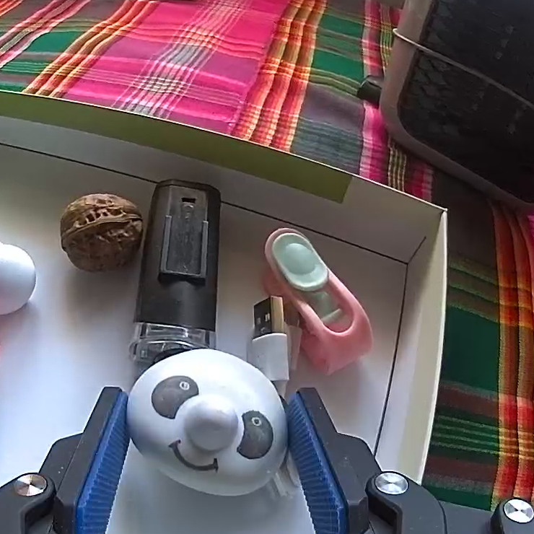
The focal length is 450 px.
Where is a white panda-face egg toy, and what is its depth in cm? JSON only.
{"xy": [206, 417], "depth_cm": 10.4}
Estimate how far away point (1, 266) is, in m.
0.14
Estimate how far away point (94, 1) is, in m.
0.31
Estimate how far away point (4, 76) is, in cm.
24.2
